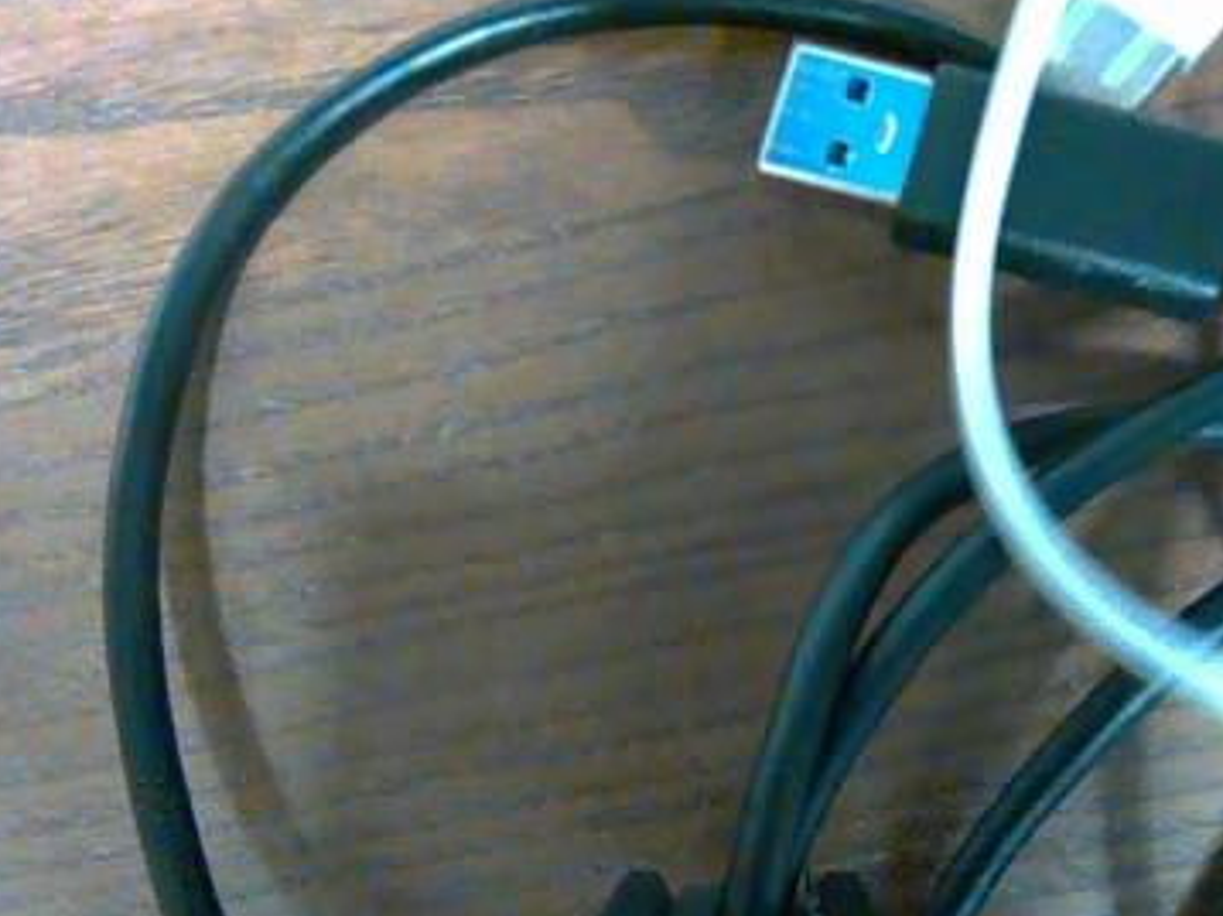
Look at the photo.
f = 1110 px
How wide should I open the fingers to get around the blue-tongued USB plug? 0.5 inches
